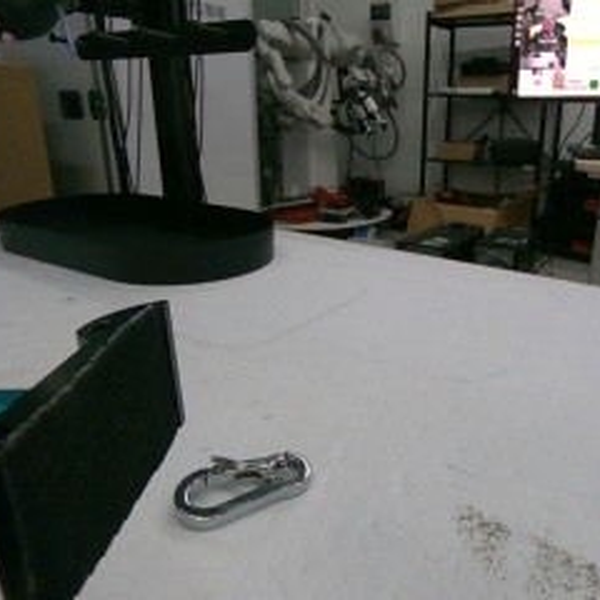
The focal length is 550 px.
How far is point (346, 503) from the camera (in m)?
0.19
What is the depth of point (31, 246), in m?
0.47
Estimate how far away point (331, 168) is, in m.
3.45
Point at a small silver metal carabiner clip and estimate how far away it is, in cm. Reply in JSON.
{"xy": [278, 471], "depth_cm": 20.1}
